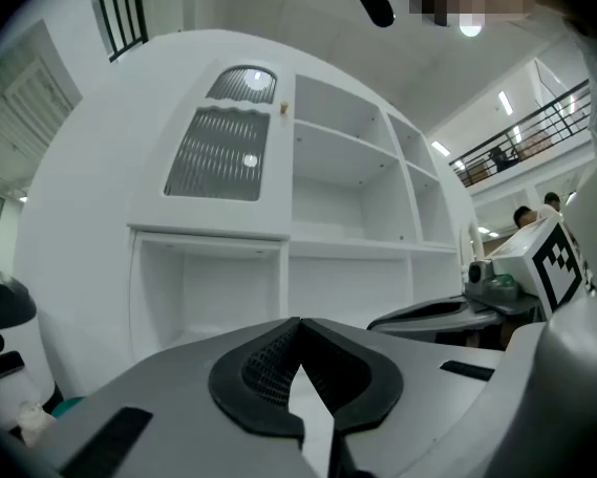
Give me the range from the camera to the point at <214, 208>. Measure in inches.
~9.6 inches
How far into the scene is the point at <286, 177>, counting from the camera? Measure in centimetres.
~29.7 centimetres
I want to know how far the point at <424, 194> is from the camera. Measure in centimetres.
~61.6 centimetres
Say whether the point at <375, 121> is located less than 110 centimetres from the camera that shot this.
yes
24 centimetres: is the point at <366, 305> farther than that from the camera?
yes
